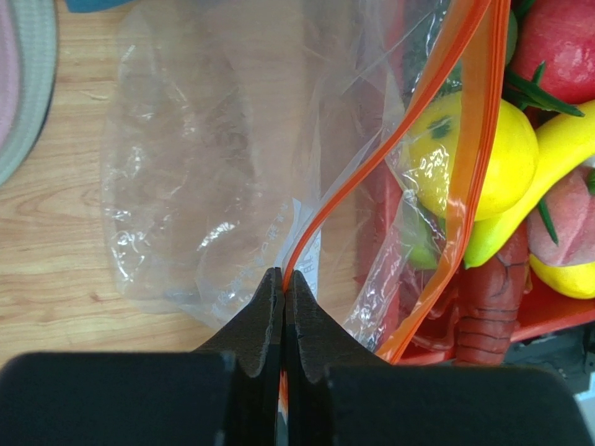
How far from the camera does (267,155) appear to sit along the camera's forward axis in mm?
325

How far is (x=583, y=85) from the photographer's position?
260mm

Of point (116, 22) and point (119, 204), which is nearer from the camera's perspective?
point (116, 22)

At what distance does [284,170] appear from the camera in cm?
33.3

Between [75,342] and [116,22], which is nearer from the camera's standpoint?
[116,22]

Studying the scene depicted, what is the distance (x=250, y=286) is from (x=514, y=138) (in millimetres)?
227

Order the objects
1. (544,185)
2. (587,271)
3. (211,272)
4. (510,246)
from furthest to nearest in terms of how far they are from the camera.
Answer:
(587,271)
(211,272)
(510,246)
(544,185)

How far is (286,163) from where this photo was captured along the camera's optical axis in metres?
0.332

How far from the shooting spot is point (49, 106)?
268mm

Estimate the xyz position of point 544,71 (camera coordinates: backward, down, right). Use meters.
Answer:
(-0.260, -0.097, 0.158)

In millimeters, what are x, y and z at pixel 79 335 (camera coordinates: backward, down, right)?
(-316, 90, -176)

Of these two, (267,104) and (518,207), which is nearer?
(518,207)

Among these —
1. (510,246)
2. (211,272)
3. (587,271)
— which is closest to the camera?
(510,246)

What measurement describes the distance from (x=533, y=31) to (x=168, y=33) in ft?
0.795

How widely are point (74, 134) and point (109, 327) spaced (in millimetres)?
154

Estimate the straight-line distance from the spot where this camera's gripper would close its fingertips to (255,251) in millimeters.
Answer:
197

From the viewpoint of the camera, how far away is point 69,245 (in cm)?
29.6

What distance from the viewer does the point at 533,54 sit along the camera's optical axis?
260mm

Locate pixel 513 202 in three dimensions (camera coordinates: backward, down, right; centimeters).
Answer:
(-24.9, -1.2, 13.2)

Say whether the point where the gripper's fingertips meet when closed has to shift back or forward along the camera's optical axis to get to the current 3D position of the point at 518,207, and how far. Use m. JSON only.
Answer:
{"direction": "forward", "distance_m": 0.119}

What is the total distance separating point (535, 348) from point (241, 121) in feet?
1.436

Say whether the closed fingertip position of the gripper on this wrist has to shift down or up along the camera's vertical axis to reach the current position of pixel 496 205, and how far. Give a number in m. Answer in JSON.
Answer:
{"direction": "up", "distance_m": 0.031}

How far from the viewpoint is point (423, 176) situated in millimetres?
232

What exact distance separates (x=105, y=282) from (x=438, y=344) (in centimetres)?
26.4

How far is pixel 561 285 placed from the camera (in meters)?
0.375

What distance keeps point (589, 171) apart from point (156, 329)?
14.02 inches

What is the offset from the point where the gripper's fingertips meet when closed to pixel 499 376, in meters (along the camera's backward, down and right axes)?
(0.117, -0.008, 0.021)
